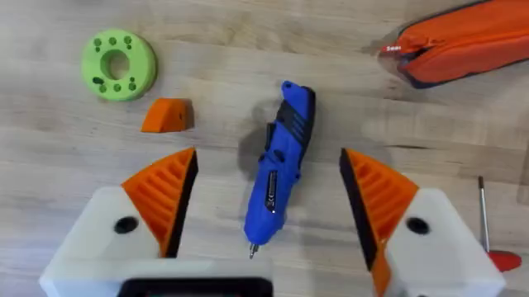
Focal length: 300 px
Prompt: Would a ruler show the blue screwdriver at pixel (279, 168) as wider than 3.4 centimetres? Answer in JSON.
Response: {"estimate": true}

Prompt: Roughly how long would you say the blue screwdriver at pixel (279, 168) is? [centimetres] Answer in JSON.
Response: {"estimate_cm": 19.8}

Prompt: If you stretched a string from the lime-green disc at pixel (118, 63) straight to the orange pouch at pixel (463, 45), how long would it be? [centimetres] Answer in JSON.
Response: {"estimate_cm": 39.5}

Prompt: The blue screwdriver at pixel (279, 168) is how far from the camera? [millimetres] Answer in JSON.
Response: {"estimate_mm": 357}

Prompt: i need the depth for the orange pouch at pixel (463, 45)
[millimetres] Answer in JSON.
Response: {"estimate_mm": 296}

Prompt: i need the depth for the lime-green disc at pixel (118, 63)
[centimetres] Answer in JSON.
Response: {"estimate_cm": 38.9}

